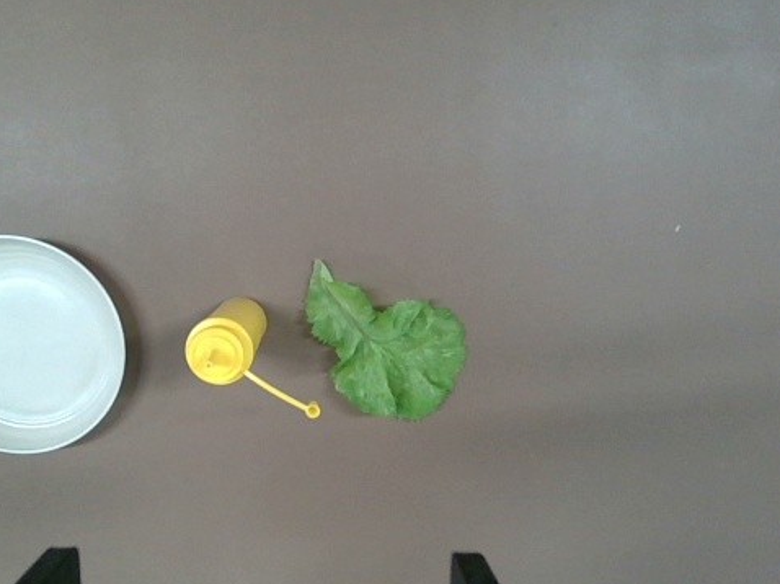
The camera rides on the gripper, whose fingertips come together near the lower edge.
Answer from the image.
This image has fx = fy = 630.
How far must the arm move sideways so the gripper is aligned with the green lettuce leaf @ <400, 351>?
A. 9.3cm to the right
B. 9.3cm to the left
A.
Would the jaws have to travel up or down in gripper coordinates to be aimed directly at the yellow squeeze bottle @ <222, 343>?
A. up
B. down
A.
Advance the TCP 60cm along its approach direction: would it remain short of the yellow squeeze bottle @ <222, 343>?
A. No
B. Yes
A.
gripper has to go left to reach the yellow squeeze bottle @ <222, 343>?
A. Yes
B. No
A.
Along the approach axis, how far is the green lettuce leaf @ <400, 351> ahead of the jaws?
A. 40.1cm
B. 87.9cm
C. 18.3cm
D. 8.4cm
A.
